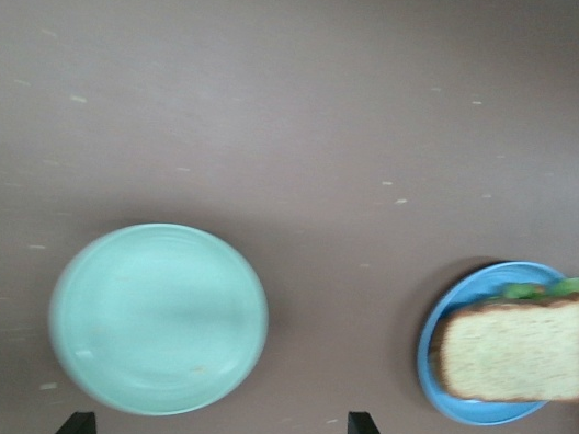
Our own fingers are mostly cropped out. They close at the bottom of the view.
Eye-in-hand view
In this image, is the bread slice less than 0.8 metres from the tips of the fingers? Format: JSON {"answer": true}
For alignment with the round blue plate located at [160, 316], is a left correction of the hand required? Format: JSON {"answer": true}
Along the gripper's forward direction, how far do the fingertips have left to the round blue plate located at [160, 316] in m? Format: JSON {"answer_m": 0.267}
